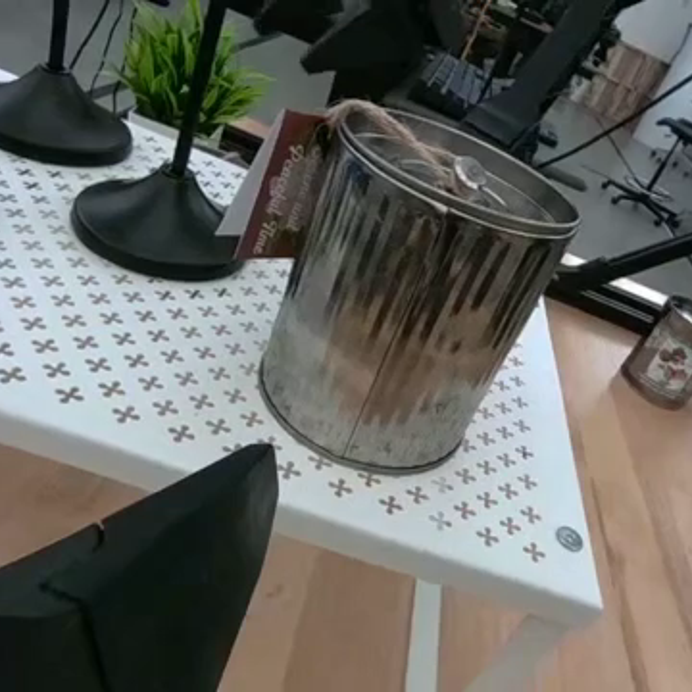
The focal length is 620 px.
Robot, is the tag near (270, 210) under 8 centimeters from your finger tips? No.
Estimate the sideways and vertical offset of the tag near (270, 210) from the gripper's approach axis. 6.2 centimeters left; 3.1 centimeters up.
